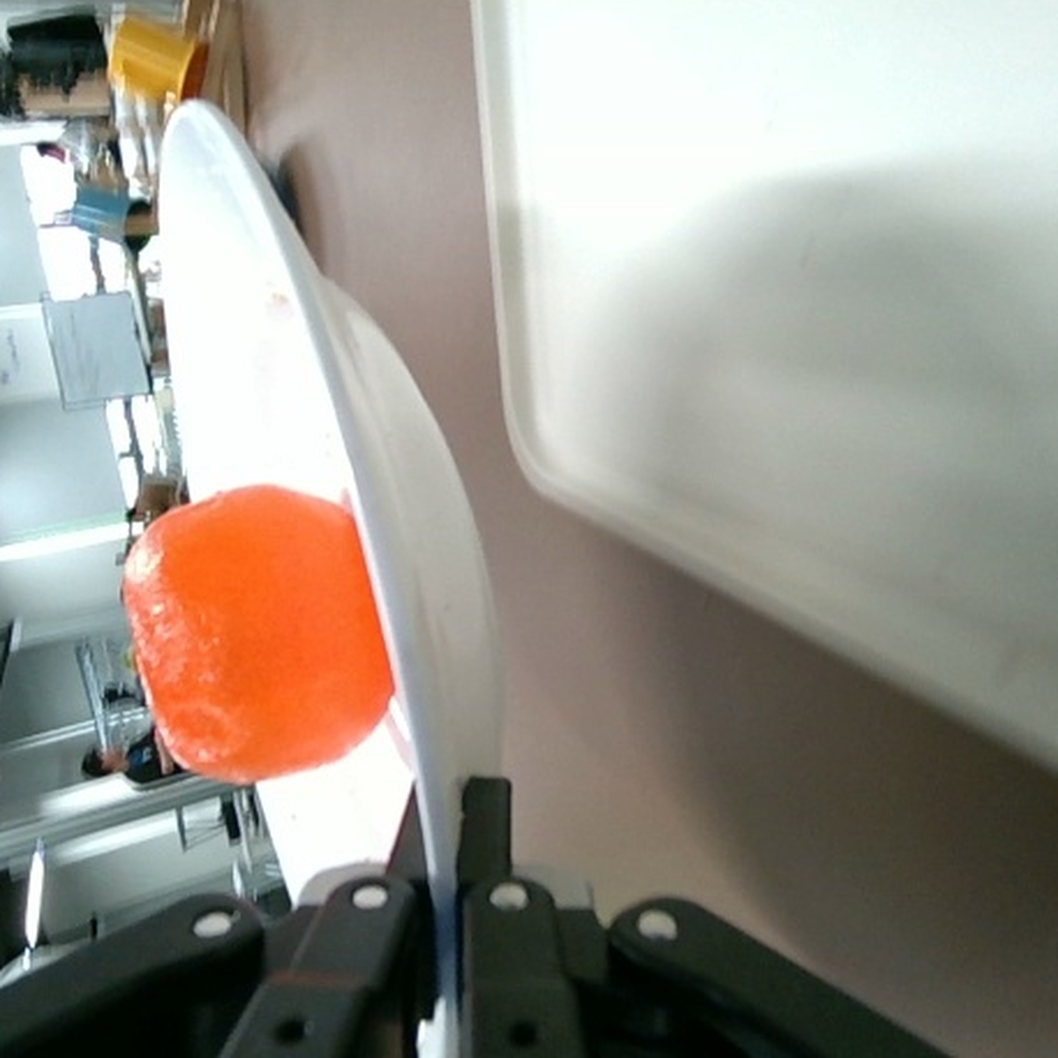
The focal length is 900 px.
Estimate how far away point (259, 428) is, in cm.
26.4
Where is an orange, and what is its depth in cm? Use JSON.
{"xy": [259, 652], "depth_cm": 18.3}
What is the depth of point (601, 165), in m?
0.288
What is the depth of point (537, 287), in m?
0.346
